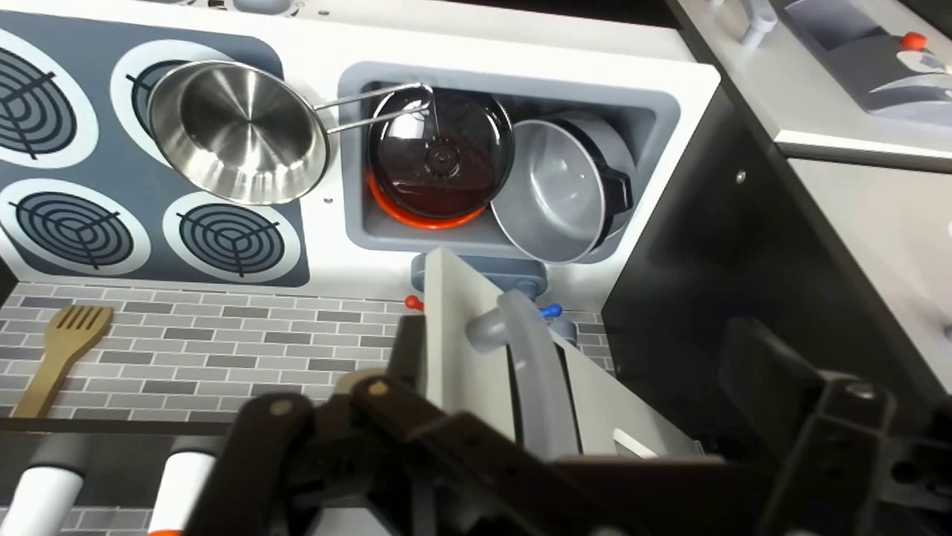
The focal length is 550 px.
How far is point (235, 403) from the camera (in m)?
0.470
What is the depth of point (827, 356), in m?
0.285
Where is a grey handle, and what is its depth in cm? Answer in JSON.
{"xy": [414, 84], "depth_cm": 36.7}
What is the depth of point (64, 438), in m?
0.318
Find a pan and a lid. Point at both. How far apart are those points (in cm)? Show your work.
Pan: pixel (239, 132), depth ≈ 40.5 cm
Lid: pixel (441, 153), depth ≈ 43.8 cm
Offset in the image plane ≈ 14.8 cm
Depth offset = 43.8 − 40.5 = 3.3 cm
Straight-line distance = √(offset in the image plane² + depth offset²) = √(14.8² + 3.3²) = 15.2 cm
